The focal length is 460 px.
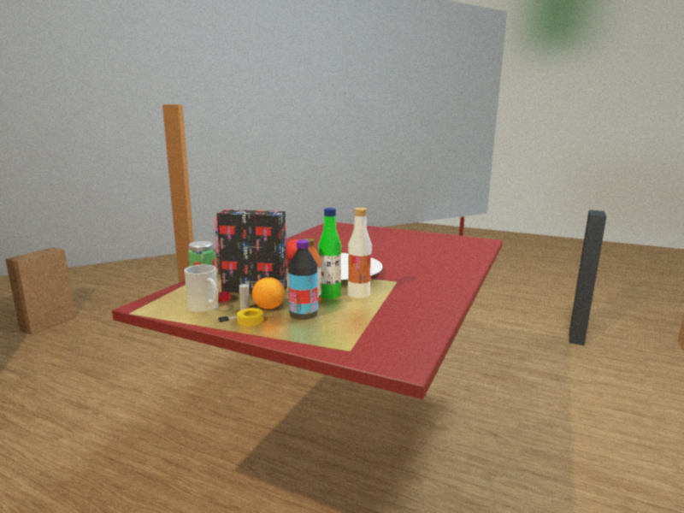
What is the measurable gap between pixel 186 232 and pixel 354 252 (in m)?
1.71

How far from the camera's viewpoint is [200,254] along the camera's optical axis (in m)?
1.27

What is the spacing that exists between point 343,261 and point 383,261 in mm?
138

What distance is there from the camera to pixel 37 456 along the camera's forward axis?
1709mm

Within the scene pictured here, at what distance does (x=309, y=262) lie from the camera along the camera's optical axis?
105.2 cm

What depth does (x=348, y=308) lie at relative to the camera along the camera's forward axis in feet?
3.77

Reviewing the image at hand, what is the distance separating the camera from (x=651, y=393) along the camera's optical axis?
214.9 centimetres

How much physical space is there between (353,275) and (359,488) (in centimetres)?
82.5

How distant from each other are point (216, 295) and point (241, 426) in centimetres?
100.6

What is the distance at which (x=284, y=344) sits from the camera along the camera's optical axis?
964 millimetres

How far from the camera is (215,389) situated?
214.3 cm

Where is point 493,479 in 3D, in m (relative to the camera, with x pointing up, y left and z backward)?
(-0.778, -0.530, -1.623)

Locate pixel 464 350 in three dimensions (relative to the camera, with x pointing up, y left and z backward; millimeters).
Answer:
(-514, -668, -2531)

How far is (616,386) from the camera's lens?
2209 millimetres

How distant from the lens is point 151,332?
271.1 cm

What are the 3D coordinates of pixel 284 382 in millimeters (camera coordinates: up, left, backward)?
(-599, 274, -2206)

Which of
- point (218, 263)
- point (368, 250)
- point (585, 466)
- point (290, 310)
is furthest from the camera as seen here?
point (585, 466)

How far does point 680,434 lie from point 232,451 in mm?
1772

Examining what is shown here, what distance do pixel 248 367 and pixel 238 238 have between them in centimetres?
130.9

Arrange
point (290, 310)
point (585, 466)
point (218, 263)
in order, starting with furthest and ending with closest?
point (585, 466) > point (218, 263) > point (290, 310)

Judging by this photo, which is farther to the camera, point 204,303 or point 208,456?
point 208,456

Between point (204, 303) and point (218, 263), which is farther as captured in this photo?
point (218, 263)
